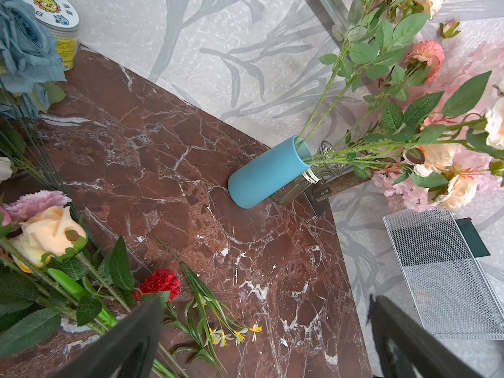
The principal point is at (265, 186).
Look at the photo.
State the position of the blue vase relative to the fingertips of the gripper as x, y, z values in millimeters, with the camera axes being x right, y down, z forward. -> (-4, -74, 381)
Express the pink flower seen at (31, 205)'s location in a fingertip-centered frame whose axes match the camera (x right, y down, z forward). Units: millimeters. -> (-274, -31, 150)
